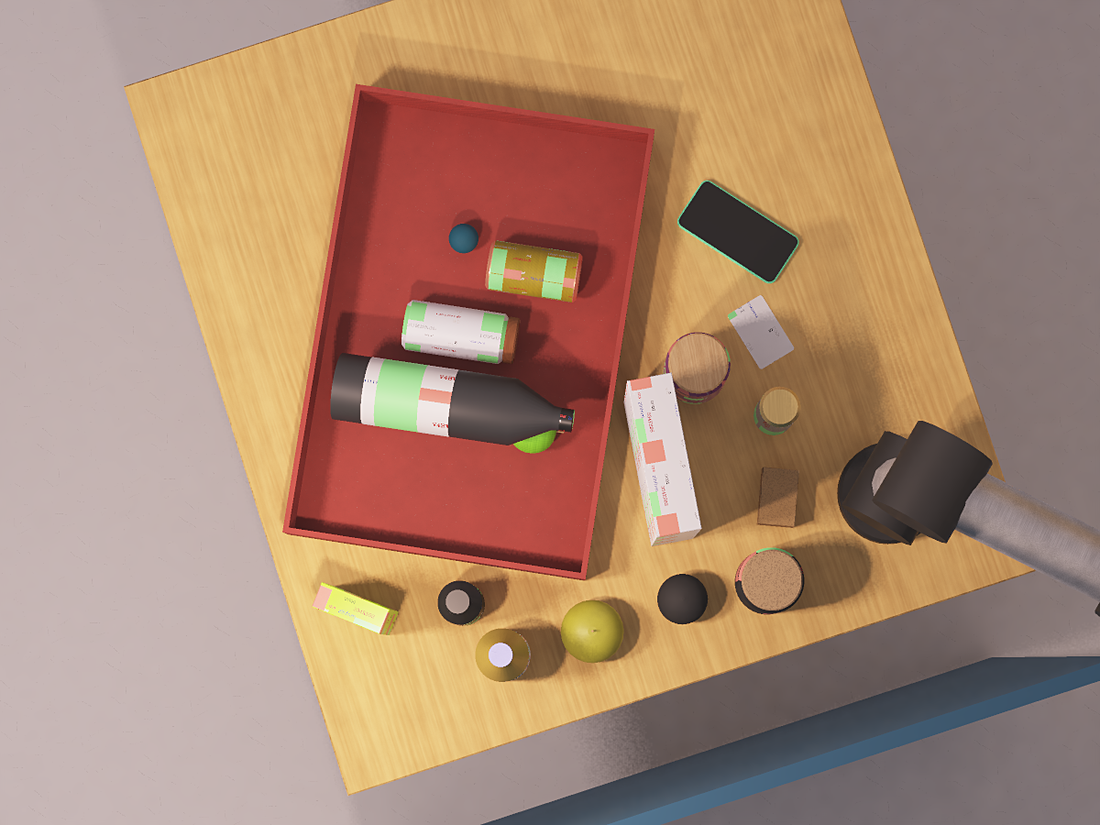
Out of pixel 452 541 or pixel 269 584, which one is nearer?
pixel 452 541

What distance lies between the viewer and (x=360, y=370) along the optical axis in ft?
12.042

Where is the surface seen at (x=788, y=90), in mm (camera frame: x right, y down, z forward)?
(322, -434, 3828)

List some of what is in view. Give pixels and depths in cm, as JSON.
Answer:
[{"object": "bottle", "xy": [441, 401], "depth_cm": 365.3}]

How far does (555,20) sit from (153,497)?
3.817 feet

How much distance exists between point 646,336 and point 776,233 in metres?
0.223

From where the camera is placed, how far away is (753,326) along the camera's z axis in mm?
3800

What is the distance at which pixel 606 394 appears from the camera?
3792 millimetres

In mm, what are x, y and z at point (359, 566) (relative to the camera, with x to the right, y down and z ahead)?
(-253, 205, 3779)

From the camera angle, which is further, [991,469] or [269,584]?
[269,584]

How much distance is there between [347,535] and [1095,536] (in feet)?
3.245

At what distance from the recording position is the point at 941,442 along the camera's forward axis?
335.8 cm

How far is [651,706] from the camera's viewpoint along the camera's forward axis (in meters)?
4.508

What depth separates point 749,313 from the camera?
3801mm

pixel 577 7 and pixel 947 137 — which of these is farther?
pixel 947 137

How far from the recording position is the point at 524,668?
3.627m

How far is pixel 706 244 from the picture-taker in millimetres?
3805

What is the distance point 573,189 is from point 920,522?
2.472 feet
